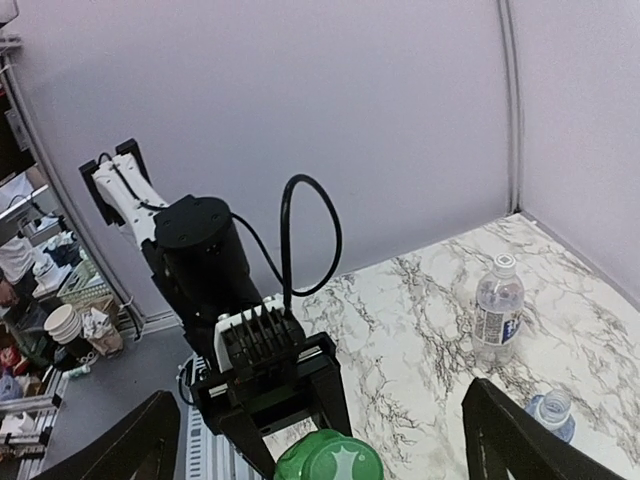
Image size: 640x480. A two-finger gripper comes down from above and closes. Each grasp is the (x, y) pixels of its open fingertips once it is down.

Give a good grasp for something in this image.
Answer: [[470, 277], [532, 280]]

